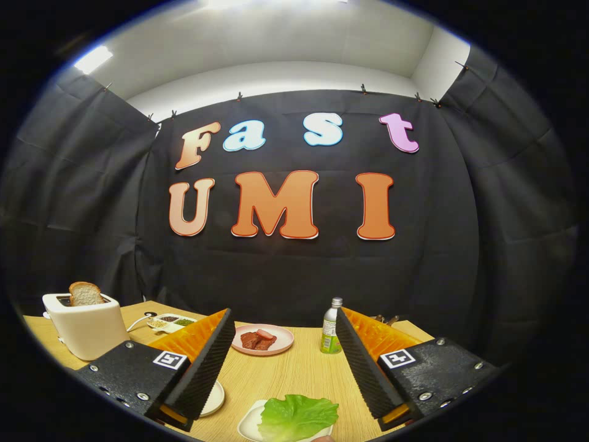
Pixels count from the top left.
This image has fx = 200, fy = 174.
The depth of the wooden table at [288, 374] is 0.332 m.
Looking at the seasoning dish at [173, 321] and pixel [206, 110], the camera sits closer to the seasoning dish at [173, 321].
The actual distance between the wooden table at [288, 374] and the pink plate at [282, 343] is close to 0.163 m.
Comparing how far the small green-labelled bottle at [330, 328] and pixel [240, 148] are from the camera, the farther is pixel [240, 148].
